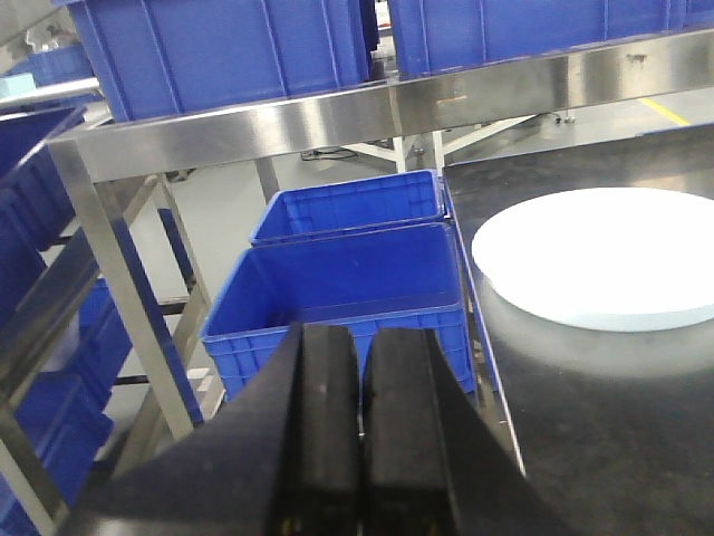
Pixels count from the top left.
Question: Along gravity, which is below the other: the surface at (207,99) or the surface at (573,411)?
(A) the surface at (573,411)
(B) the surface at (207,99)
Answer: A

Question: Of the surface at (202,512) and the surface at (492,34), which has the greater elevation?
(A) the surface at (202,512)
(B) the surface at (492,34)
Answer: A

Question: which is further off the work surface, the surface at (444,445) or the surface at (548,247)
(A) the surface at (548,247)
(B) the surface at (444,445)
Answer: B

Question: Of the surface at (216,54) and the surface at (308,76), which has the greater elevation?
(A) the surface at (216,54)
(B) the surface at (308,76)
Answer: A

